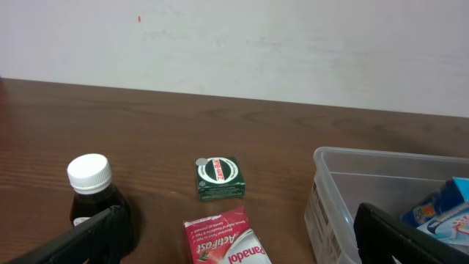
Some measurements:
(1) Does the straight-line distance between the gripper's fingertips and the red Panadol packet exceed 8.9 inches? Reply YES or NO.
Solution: NO
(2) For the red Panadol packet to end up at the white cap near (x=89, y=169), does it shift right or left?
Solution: left
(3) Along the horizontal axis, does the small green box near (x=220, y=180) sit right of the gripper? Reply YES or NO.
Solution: NO
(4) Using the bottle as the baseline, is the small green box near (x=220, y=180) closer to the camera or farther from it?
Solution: farther
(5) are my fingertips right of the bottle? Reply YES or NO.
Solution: YES
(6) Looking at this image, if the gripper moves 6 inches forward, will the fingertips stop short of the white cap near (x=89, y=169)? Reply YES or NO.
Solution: NO
